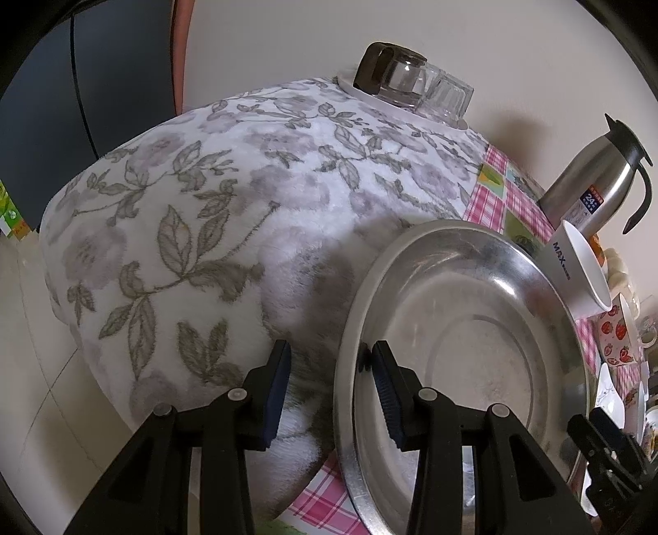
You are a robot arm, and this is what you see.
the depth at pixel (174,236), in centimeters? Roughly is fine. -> 14cm, roughly.
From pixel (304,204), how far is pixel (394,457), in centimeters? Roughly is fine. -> Roughly 17cm in a straight line.
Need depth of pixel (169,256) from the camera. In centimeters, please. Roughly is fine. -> 13cm or so.
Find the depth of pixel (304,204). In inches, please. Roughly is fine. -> Roughly 7in.
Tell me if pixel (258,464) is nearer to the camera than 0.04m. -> no
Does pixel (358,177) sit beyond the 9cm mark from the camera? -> yes
